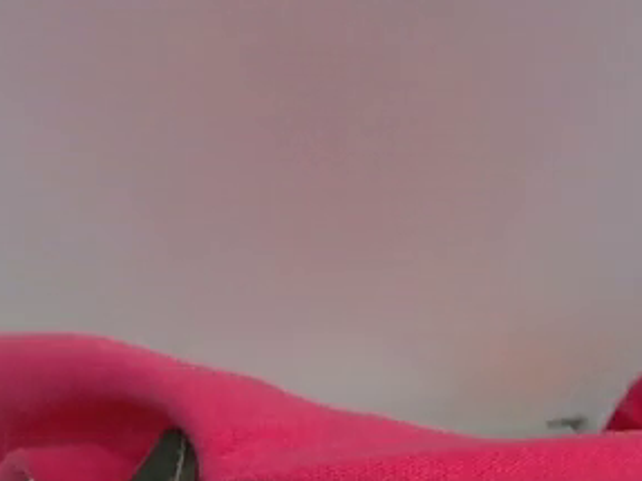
[request] Give me the depth of the surface at (376,110).
[reply] 19.4 inches.
[request] How far does the camera sit from the surface at (596,61)?
[reply] Roughly 20.9 inches.
[request] How far does the surface at (564,88) lie from the point of view of this shot?
[reply] That's 21.2 inches.
[request] How much distance separates the camera from the surface at (560,209)?
[reply] Close to 25.4 inches.
[request] Give me the direct distance from the surface at (596,61) to the surface at (224,285).
[reply] Best guess: 10.3 inches.
[request] I want to know how far the surface at (43,280) is from the camera.
[reply] 19.6 inches or so.
[request] Determine whether the surface at (130,238) is positioned at a distance of less than 10 inches from the camera.
[reply] No.
